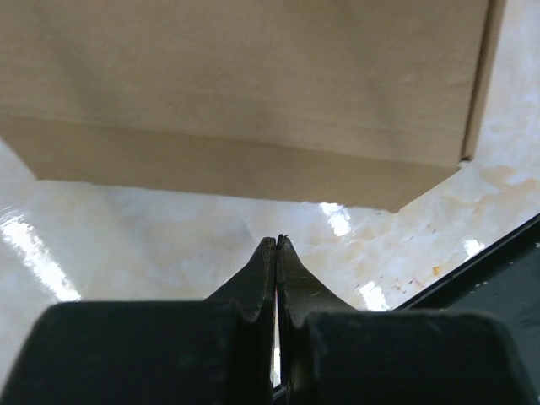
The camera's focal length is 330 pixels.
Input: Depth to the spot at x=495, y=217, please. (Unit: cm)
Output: 21.9
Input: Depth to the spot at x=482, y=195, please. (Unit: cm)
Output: 21.3
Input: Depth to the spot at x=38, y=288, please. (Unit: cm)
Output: 15.2
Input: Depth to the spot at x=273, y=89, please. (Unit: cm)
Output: 11.1
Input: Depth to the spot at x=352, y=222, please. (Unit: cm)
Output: 19.1
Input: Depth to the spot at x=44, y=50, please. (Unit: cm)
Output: 9.4
